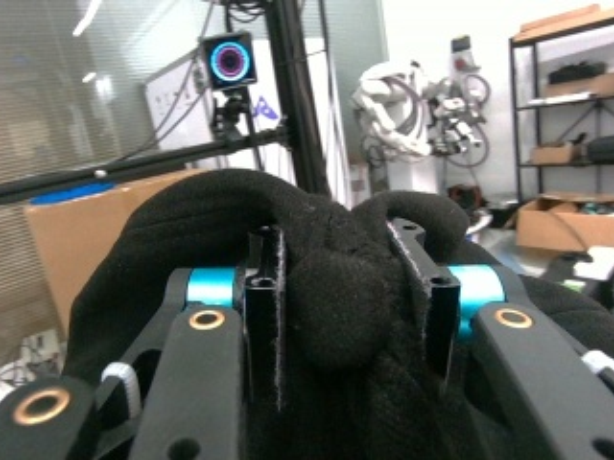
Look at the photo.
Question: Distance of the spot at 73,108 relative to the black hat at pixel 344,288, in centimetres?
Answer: About 254.6 centimetres apart.

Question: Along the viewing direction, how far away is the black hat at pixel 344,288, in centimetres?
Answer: I'd estimate 8.8 centimetres.

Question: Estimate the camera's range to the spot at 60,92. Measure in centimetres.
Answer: About 214.4 centimetres.

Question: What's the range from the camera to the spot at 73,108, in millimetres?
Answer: About 2189 millimetres from the camera.

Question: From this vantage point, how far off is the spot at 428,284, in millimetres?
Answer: Somewhere near 82 millimetres.

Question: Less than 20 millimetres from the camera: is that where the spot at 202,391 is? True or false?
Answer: false

